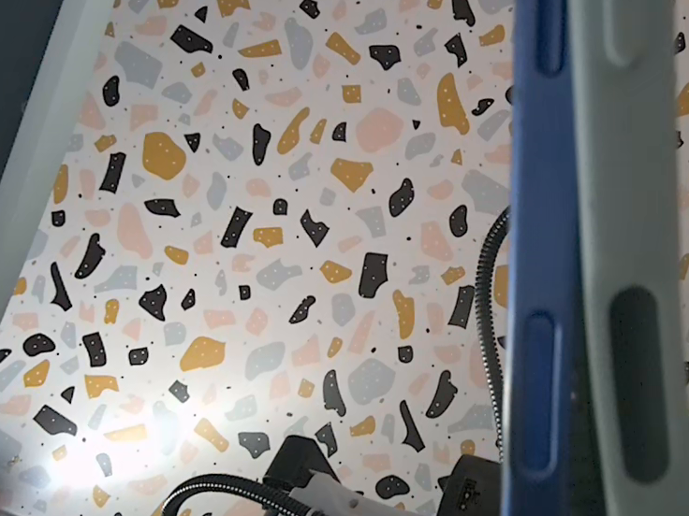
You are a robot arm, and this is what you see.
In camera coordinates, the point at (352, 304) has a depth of 85.7 cm.
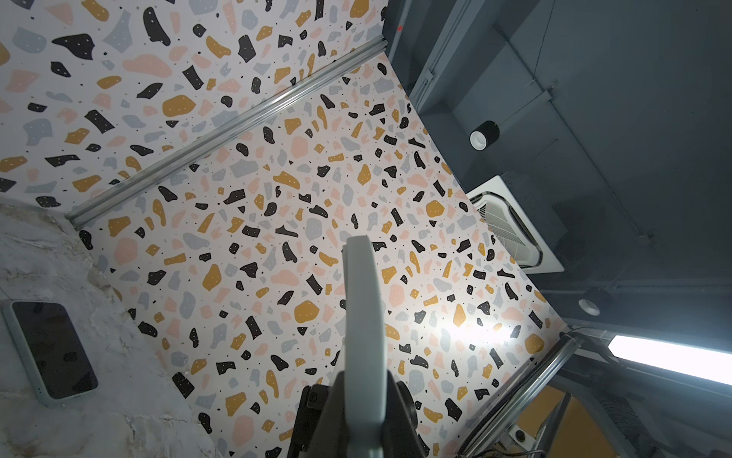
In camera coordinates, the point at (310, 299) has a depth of 71.0 cm.
